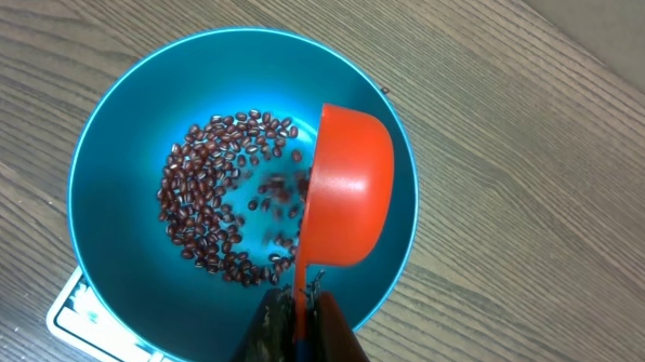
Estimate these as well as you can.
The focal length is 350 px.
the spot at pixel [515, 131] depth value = 31.9 cm
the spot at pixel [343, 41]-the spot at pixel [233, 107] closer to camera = the spot at pixel [233, 107]
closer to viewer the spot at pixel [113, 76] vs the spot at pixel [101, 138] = the spot at pixel [101, 138]
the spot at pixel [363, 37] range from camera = 29.9 cm
